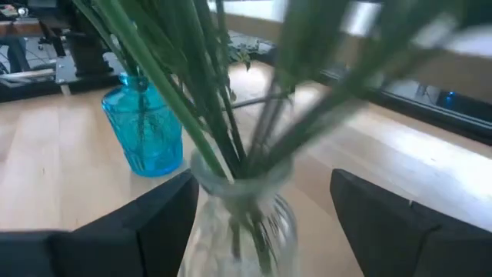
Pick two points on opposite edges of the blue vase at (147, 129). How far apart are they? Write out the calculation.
Physical span ~ 10.1 cm
Endpoints: (121, 75), (168, 172)
Span in pixels = sqrt((168 - 121)**2 + (172 - 75)**2) = 108 px
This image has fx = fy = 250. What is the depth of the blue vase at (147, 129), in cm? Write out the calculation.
Depth = focal length * physical span / span in pixels = 250 * 10.1 / 108 = 23.4 cm
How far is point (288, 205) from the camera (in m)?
0.21
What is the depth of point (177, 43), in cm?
7.4
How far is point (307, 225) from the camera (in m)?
0.20
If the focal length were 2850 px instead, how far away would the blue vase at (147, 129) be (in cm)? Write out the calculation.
Depth = focal length * physical span / span in pixels = 2850 * 10.1 / 108 = 266.5 cm
